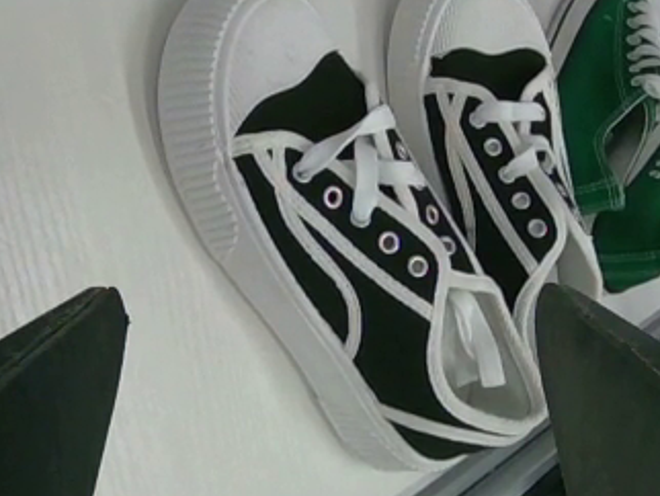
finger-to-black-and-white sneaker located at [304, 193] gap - 0.173 m
